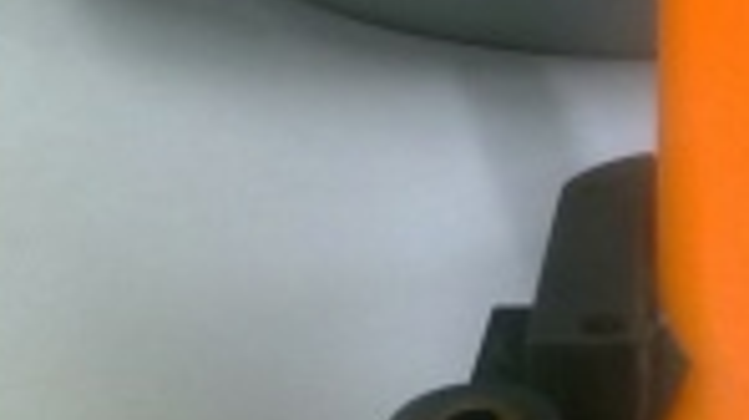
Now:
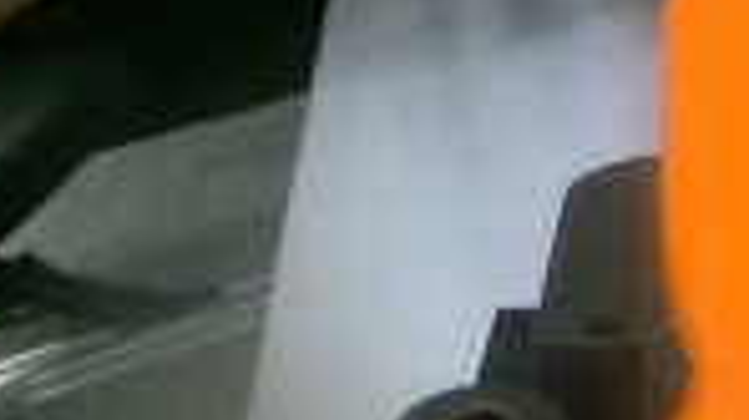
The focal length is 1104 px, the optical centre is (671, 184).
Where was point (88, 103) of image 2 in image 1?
out of view
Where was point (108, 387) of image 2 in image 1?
out of view
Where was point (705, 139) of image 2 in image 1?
moved
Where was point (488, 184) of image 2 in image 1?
out of view
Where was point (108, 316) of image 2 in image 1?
out of view
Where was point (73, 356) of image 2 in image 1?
out of view
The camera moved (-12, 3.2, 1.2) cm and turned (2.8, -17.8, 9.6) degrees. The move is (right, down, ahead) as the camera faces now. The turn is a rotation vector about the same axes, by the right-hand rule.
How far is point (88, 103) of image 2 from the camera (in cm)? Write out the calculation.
Match in image 1: out of view, so can't triangulate
Depth by eye ~ 26.8 cm
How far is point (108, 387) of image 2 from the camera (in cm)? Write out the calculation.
Match in image 1: out of view, so can't triangulate
Depth by eye ~ 130.4 cm
